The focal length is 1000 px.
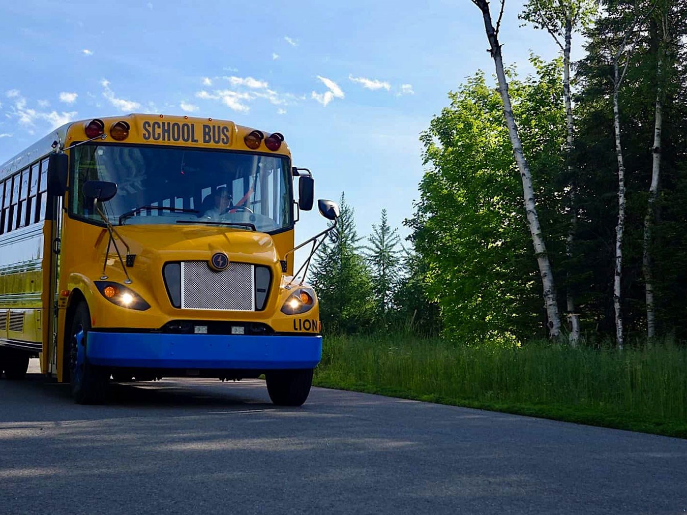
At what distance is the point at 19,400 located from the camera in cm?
1251

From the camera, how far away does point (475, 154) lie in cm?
4959

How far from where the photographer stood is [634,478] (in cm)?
684

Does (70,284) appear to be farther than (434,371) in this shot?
No

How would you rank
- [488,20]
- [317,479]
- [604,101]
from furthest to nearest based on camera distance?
1. [604,101]
2. [488,20]
3. [317,479]

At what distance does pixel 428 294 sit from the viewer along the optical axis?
51.8 metres

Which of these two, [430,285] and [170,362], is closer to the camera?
[170,362]

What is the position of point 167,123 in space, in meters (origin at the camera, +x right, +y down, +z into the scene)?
(-2.23, -1.69, 12.63)

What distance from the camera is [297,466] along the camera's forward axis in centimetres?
690

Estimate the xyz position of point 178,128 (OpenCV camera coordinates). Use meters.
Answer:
(-2.10, -1.64, 12.64)

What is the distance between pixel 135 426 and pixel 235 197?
3.92 meters

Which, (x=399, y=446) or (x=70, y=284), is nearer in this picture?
(x=399, y=446)

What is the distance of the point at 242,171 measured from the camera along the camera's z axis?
12.7 m

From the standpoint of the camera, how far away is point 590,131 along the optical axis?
117 ft

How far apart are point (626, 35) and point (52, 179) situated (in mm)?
23596

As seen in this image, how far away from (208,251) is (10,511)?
244 inches

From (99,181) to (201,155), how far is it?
52.5 inches

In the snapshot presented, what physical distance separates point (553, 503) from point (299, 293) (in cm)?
643

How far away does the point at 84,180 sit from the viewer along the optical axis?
1227cm

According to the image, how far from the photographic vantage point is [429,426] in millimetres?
10042

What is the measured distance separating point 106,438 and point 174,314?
292cm

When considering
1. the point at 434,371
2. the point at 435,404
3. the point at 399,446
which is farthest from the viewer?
the point at 434,371

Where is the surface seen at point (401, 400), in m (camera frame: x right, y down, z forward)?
(0.83, 2.03, 14.12)
